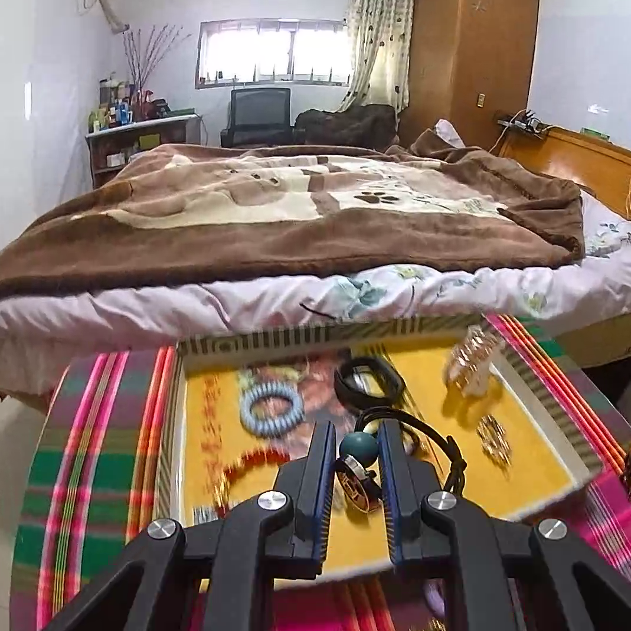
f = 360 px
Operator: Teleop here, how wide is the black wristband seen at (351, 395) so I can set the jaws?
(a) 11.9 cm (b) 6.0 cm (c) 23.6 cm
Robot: b
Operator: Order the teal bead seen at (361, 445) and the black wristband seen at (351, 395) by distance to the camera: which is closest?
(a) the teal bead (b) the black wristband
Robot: a
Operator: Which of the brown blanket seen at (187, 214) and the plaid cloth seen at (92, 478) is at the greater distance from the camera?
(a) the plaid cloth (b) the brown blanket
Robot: b
